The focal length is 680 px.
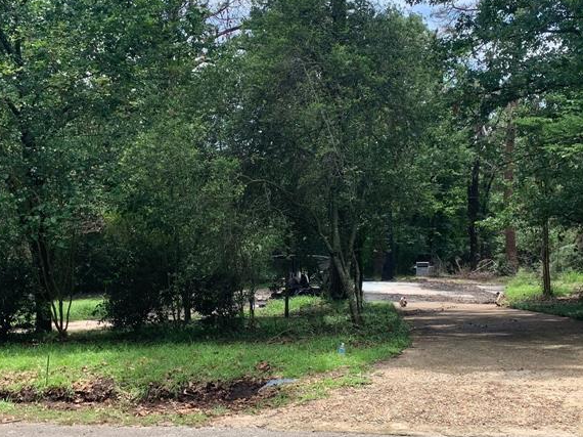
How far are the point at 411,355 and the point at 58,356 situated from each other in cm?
556

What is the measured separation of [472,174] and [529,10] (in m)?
29.6

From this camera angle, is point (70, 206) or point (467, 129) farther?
point (467, 129)

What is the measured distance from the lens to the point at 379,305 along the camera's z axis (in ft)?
66.8

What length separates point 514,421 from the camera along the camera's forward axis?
704cm

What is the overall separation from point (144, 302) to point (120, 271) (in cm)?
76

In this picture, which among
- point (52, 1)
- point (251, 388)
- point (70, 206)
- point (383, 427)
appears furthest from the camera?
point (52, 1)

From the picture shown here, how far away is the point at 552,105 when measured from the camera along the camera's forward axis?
1662cm

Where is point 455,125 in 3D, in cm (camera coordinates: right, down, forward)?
(408, -232, 1736)

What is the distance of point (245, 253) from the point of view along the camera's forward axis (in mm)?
12761

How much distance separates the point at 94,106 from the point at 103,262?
119 inches

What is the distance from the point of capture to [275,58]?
12081 mm

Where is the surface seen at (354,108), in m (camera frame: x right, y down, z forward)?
(1.12, -1.98, 12.45)

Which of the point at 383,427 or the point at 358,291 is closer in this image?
the point at 383,427

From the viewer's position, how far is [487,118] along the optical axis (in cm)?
1769

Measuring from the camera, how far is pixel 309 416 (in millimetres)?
7425

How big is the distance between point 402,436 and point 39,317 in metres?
9.37

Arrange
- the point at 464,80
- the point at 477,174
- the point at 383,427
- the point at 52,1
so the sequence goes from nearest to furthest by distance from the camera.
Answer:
1. the point at 383,427
2. the point at 52,1
3. the point at 464,80
4. the point at 477,174

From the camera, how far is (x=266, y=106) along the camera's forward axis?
12.3 metres

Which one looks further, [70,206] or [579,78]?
[579,78]

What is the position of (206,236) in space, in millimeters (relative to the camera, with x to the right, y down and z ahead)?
(-1592, 342, 12599)

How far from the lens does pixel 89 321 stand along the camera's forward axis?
1774 cm

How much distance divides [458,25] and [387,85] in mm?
5900
